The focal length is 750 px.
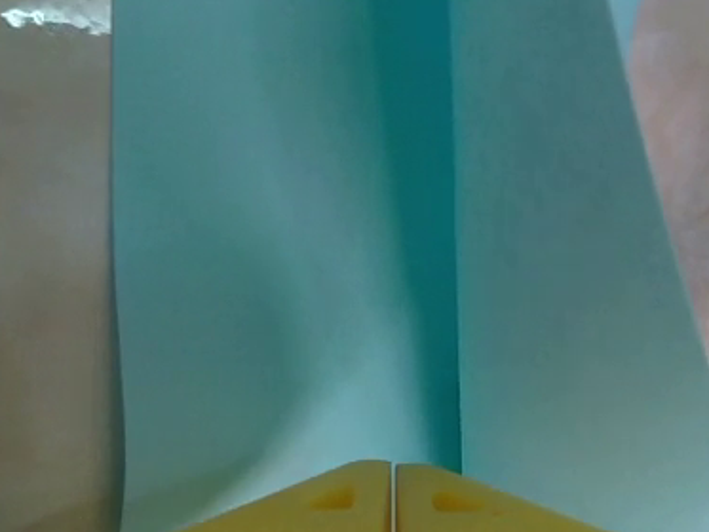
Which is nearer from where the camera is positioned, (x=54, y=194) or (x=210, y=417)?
(x=54, y=194)

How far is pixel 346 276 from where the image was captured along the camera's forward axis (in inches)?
4.10

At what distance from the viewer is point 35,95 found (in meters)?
0.07

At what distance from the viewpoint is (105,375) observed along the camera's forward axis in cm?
8.4

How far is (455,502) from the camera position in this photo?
81 mm

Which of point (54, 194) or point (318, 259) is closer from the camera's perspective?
point (54, 194)

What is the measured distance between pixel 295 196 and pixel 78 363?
0.03 metres

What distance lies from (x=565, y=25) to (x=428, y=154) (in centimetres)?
2.6

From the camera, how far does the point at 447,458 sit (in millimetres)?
138

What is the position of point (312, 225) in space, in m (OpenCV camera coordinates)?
(-0.005, -0.005, 0.097)

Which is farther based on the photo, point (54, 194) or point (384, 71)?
point (384, 71)

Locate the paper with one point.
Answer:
[289, 143]

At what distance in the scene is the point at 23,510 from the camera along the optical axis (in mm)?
83

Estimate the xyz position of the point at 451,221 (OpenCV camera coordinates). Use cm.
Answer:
(1.5, -0.7, 11.5)

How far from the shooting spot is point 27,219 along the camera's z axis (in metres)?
0.07

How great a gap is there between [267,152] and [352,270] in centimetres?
2.4

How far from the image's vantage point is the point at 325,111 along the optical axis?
91 millimetres

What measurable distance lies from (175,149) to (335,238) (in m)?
0.03
